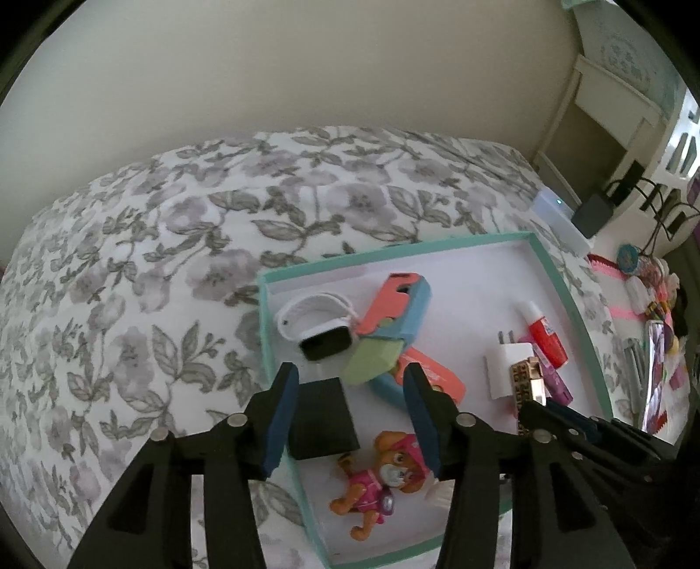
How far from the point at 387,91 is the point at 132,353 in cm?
51.3

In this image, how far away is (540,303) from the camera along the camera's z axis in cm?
23.7

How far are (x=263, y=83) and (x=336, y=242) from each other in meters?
0.327

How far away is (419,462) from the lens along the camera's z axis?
0.458 feet

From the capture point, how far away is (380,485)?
0.467 ft

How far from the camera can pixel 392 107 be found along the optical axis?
1.234 ft

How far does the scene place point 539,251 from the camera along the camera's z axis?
24.5 cm

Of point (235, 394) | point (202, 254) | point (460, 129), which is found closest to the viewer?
point (235, 394)

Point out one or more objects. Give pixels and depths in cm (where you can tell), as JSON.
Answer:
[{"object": "tray", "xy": [565, 297], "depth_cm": 21.9}, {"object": "white watch", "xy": [320, 319]}, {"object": "blue-and-coral toy", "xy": [394, 306], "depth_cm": 19.0}]

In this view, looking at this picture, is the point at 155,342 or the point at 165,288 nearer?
the point at 155,342

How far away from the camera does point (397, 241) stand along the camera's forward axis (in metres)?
0.265

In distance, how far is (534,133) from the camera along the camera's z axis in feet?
1.295

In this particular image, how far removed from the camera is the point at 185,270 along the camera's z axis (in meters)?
0.238

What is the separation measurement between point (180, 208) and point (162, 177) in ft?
0.423

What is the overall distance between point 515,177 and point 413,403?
1.406ft

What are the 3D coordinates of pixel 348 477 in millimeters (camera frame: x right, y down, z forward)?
(-1, 127, 162)

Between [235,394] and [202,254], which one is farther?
[202,254]

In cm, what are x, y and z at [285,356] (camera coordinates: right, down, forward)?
(-4.9, 4.4, 20.2)
